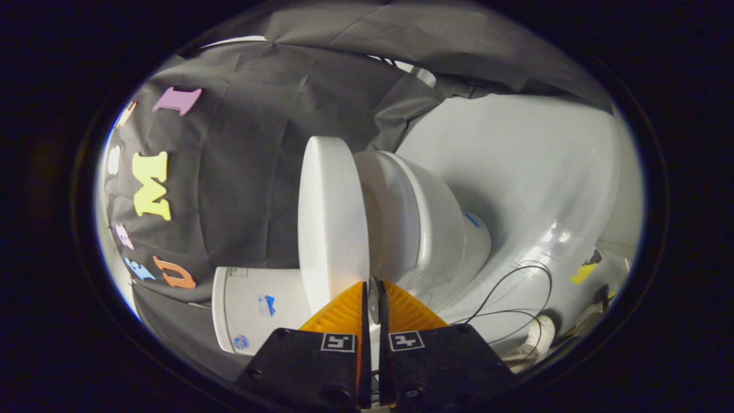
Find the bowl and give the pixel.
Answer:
(427, 229)

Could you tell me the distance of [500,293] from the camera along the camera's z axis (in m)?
0.361

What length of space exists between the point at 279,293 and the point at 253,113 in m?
0.864

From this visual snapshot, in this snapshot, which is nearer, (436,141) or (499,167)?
(499,167)

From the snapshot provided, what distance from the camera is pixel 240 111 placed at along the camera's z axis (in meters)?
0.562

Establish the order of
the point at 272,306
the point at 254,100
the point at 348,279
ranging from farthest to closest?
the point at 254,100, the point at 272,306, the point at 348,279

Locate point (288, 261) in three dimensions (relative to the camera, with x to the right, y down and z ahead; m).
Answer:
(-0.578, 0.416, 1.130)

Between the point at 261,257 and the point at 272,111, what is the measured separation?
977 mm

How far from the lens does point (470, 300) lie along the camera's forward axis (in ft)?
1.443

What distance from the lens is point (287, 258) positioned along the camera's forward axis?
3.666ft

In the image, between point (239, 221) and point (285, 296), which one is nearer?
point (285, 296)

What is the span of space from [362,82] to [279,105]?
1.330ft

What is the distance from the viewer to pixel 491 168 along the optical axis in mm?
452

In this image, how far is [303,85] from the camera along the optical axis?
60.3 cm

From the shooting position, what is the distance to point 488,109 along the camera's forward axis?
43.9 centimetres

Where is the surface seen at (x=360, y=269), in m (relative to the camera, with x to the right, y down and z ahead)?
(-0.009, 0.052, 0.133)

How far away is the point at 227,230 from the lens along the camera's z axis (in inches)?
31.38

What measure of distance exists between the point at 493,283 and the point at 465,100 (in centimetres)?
72.0
